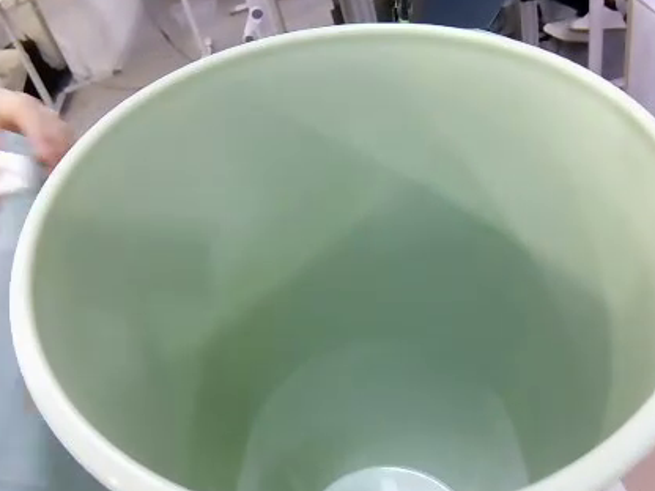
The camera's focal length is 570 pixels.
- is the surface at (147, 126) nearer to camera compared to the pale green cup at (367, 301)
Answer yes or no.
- yes
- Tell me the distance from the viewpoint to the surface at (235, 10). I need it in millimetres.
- The depth is 3550 millimetres.
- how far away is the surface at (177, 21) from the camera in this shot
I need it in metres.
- Depth: 3.680 metres.
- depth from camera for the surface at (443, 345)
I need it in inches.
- Maybe 5.5 inches.
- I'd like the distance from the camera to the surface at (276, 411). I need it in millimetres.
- It's about 147 millimetres away.
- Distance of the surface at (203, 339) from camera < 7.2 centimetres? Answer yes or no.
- no
